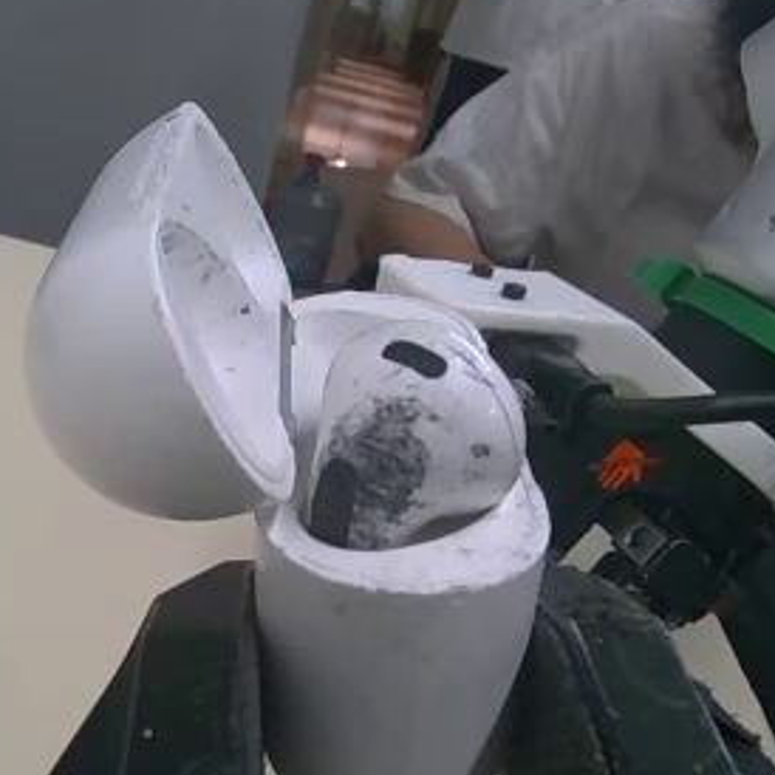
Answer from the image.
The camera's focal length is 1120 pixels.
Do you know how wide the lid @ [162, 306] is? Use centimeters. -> 1.8
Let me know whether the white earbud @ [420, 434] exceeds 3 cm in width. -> no
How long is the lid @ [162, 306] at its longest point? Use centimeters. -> 2.8
